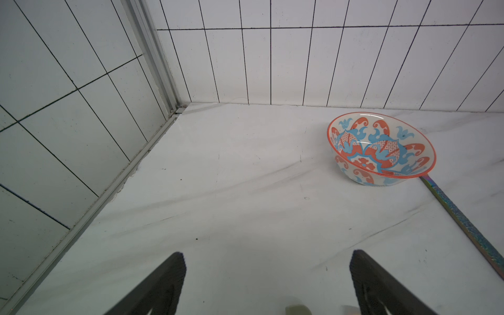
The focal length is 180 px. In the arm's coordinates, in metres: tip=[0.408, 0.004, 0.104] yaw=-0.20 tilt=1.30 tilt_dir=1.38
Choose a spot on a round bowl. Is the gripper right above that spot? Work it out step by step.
Round bowl: at (386, 152)
Going straight down, the gripper lands at: (263, 300)
Offset right in the image ≈ 0.179 m
Offset up in the image ≈ 0.158 m
Image right, in the arm's axes = (cos(yaw), sin(yaw)) = (cos(-0.20), sin(-0.20)) = (0.980, -0.199)
Image up, in the arm's axes = (-sin(yaw), cos(yaw)) = (0.199, 0.980)
Move = offset right × image right + offset up × image up = 0.179 × (0.980, -0.199) + 0.158 × (0.199, 0.980) = (0.207, 0.119) m
Target = tip + move = (0.408, 0.004) + (0.207, 0.119) = (0.615, 0.123) m
Distance to move = √(0.207² + 0.119²) = 0.239 m
Lined up (within 0.02 m)? 0.239 ≥ 0.02, so no
